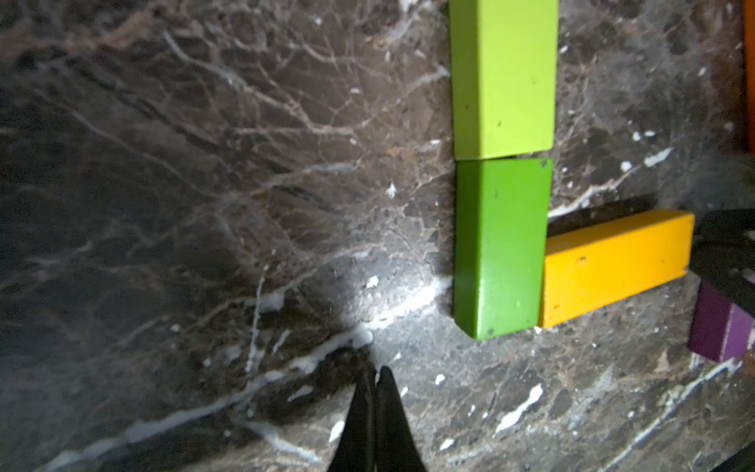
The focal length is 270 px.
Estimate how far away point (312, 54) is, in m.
0.077
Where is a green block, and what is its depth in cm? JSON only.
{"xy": [501, 187], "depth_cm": 8.8}
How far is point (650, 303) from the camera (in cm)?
15.0
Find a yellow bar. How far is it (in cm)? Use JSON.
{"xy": [606, 261], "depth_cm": 11.0}
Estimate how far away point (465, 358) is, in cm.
11.5
